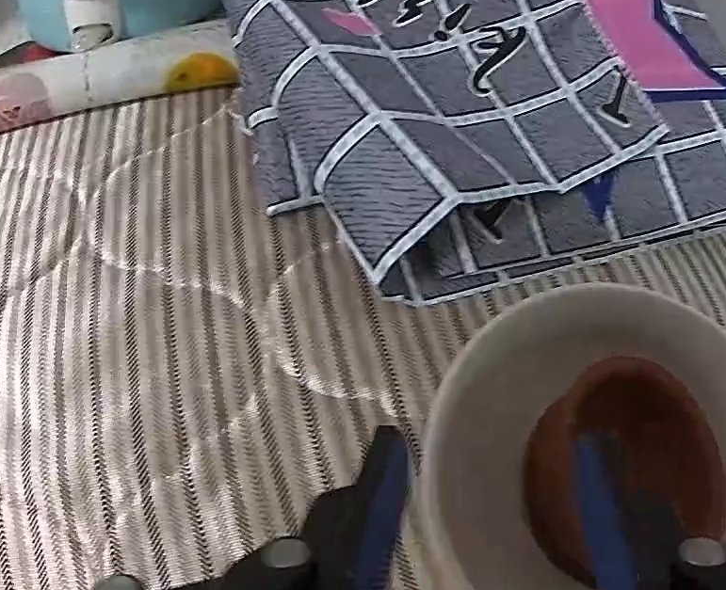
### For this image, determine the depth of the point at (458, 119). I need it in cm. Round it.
about 23 centimetres

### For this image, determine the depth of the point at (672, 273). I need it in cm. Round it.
about 25 centimetres

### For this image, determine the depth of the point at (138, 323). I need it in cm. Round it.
about 22 centimetres

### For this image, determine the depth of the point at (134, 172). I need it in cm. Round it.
about 26 centimetres

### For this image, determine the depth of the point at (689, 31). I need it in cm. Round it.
about 27 centimetres

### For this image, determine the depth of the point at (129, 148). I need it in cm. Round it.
about 27 centimetres

